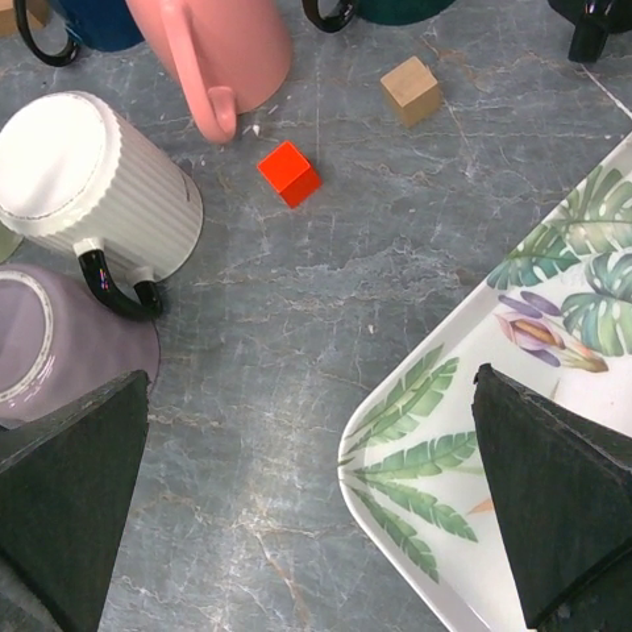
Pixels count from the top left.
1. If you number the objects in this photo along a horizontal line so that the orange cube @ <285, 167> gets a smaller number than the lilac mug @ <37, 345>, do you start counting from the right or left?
right
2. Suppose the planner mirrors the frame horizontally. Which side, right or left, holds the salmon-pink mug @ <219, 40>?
right
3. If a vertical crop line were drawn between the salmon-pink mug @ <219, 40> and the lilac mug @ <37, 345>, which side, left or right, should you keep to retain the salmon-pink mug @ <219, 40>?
right
